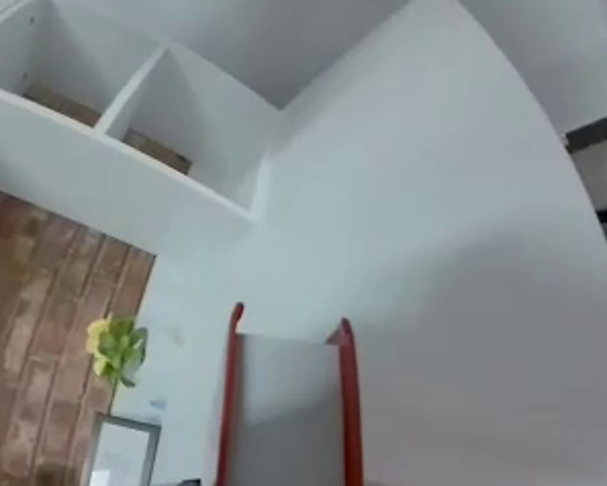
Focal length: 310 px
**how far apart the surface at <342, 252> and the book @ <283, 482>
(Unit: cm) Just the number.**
26.2

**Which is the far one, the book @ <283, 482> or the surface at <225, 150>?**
surface at <225, 150>

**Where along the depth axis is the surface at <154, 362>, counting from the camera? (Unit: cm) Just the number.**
46.1

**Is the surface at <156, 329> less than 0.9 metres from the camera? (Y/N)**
Y

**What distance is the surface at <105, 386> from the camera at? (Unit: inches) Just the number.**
18.3

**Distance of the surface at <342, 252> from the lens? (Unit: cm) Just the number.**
32.0

